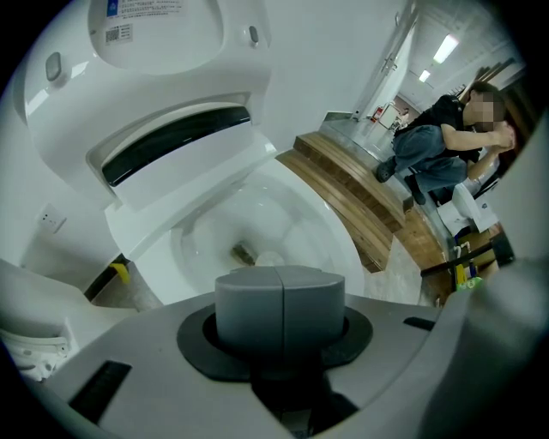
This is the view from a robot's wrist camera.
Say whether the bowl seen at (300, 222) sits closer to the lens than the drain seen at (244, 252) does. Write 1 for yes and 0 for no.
1
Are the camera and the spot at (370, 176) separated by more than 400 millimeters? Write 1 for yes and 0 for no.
1
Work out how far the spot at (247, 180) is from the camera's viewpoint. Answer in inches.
About 13.1 inches from the camera.
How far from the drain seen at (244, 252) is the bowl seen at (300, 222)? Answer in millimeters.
About 259 millimeters, straight-line.
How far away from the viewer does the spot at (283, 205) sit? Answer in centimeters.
Approximately 36.9 centimeters.
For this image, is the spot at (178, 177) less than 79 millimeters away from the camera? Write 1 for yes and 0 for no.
0
